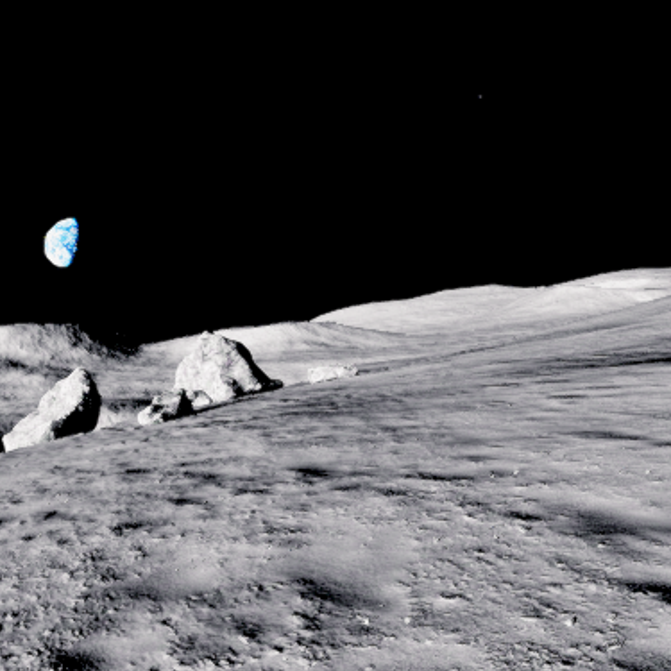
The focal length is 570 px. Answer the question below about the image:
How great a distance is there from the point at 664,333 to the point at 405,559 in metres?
22.6

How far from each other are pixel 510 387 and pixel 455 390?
1.60 m

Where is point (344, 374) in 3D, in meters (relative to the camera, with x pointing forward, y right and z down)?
(38.11, 0.29, 2.54)

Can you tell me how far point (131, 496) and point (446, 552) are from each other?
552 centimetres

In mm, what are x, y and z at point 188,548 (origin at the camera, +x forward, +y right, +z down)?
(6185, -1606, 2266)

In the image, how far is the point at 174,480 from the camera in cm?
978

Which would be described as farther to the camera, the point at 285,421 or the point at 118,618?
the point at 285,421

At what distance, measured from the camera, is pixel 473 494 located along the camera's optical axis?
6.88m

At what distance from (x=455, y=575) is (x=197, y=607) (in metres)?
2.10

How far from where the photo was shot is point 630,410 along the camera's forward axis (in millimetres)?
10453

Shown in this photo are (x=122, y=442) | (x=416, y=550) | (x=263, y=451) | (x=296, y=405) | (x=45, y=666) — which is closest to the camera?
(x=45, y=666)

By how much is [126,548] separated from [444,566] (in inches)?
138

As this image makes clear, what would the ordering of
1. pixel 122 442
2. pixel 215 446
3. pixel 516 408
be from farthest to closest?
pixel 122 442, pixel 215 446, pixel 516 408

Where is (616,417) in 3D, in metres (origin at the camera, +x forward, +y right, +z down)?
(10.07, 4.37, 1.28)

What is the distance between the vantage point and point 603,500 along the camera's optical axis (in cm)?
631

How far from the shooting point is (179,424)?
824 inches

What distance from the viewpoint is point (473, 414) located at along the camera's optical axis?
12.1m

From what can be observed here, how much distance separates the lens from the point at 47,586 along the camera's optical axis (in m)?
5.58

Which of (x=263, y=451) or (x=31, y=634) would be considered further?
(x=263, y=451)

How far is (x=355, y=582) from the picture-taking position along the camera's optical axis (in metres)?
4.97

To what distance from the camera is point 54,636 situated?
4.55m

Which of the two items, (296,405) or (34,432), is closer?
(296,405)

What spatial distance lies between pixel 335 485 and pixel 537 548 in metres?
3.07
